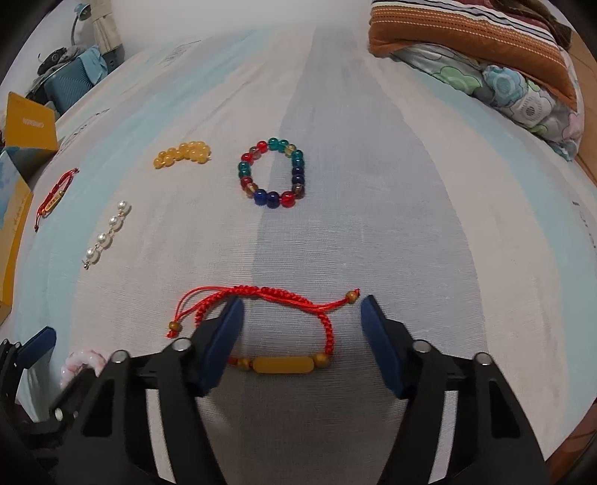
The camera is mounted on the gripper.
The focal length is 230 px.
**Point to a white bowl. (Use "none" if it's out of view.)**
none

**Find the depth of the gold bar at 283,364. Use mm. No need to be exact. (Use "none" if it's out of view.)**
95 mm.

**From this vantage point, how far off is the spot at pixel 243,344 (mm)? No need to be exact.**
103 mm.

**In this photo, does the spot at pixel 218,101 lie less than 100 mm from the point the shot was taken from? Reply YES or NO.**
NO.

